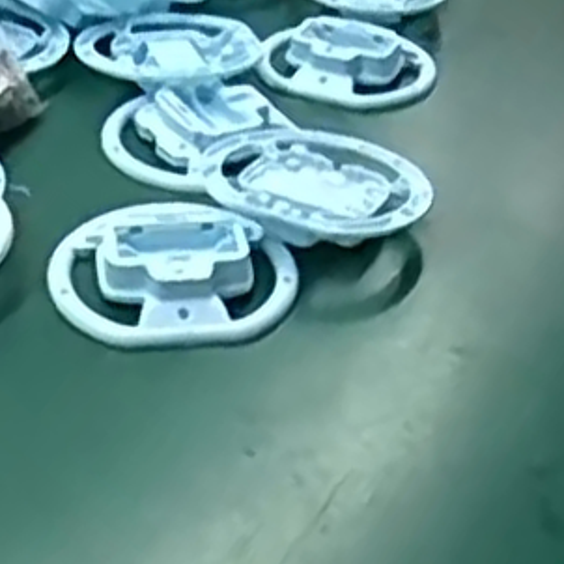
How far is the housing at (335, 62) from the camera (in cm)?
71.7
